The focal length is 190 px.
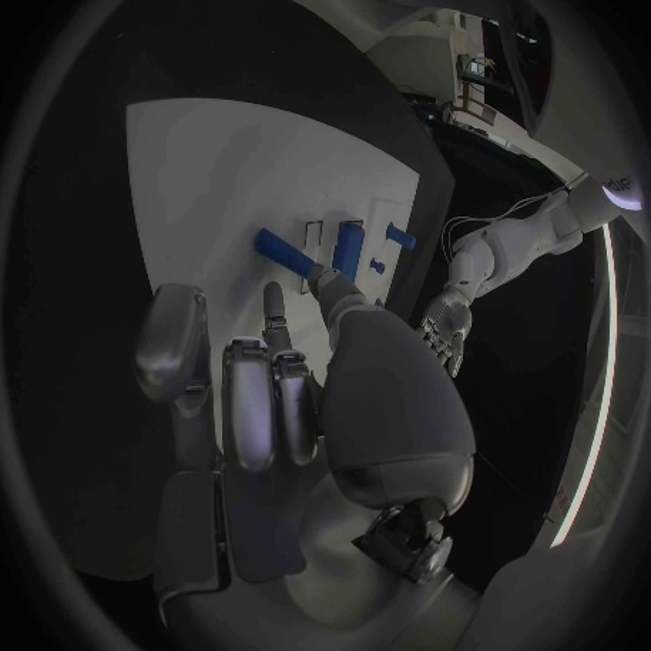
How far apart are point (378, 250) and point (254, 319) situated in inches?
7.86

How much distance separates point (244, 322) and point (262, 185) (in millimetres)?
93

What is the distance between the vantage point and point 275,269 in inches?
6.45

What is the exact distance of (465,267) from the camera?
364 mm

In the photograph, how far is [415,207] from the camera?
13.18 inches

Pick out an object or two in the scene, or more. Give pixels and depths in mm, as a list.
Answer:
- board (195, 174): 85 mm

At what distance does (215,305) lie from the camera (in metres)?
0.133

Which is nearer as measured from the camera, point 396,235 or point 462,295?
point 396,235

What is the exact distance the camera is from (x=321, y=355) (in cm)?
28.9

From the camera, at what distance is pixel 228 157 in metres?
0.094

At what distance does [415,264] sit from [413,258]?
1.48 inches

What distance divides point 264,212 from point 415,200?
12.57 inches

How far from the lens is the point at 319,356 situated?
0.288m

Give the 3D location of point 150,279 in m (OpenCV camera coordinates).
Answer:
(-0.109, -0.023, 0.088)

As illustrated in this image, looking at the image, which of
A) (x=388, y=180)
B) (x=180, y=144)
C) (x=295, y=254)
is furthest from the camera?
(x=388, y=180)

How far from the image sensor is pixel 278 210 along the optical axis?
0.140 m

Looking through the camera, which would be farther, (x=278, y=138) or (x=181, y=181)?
(x=278, y=138)

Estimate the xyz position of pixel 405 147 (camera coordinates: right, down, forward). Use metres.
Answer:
(0.120, -0.212, 0.225)
